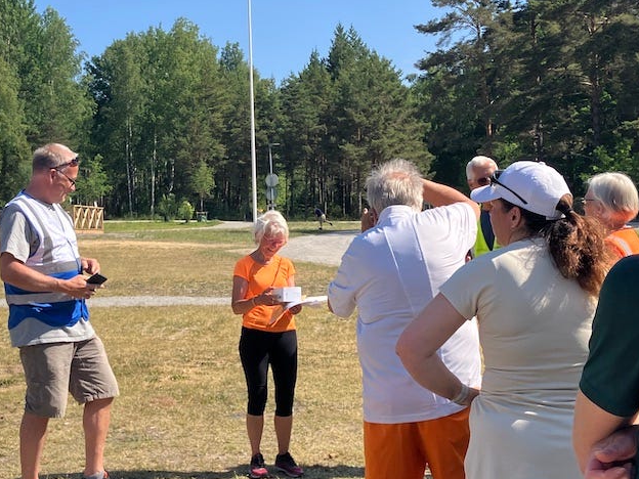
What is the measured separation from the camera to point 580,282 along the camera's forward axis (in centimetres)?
299

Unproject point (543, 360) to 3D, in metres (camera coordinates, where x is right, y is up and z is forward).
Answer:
(0.69, -0.38, 2.95)

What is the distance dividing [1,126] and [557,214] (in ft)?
229

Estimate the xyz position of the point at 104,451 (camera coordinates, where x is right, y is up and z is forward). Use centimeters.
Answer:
(-170, -169, 729)

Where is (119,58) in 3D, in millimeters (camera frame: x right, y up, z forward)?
(-16961, 15218, 79721)

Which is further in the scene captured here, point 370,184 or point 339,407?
point 339,407

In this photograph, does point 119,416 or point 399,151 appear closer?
point 119,416

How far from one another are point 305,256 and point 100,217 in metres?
27.3

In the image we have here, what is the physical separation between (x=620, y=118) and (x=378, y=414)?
177 ft

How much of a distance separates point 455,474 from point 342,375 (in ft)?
22.2

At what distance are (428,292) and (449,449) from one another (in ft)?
2.13

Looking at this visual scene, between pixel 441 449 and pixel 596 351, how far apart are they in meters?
2.17

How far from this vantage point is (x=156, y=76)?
263ft

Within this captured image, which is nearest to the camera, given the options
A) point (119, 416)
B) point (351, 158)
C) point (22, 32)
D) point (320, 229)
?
point (119, 416)

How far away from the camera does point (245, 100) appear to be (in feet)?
261

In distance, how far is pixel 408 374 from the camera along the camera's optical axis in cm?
365

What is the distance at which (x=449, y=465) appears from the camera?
3.80 meters

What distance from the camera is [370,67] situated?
230 feet

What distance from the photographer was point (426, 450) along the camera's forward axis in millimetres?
3850

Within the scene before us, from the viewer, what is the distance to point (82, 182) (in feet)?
244

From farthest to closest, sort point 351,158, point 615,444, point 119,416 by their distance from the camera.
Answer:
point 351,158
point 119,416
point 615,444

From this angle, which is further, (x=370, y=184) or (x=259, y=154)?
(x=259, y=154)

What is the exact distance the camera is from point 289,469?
6604mm
